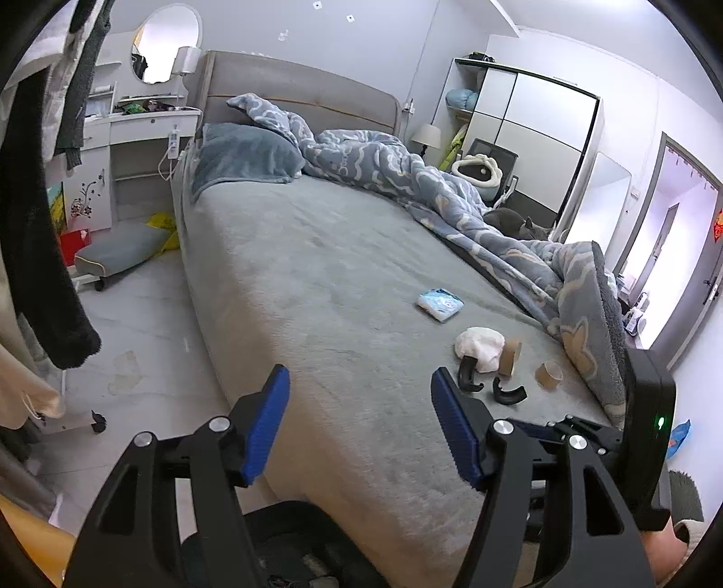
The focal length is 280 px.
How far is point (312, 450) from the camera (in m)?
0.270
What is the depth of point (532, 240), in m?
0.707
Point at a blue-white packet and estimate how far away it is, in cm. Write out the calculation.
Location: (440, 304)
Endpoints: (424, 291), (454, 314)
Size in the image = √((454 − 424)² + (314 − 291)²) = 38 px
True size ≈ 6.1 cm
Distance from the camera = focal length × true size / size in the image = 280 × 6.1 / 38 = 44.9 cm
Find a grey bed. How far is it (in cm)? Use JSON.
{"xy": [344, 281], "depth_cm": 43.6}
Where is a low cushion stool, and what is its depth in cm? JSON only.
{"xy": [122, 249], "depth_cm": 85.5}
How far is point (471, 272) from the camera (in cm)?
62.0
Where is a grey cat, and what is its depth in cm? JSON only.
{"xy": [514, 222], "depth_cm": 84.2}
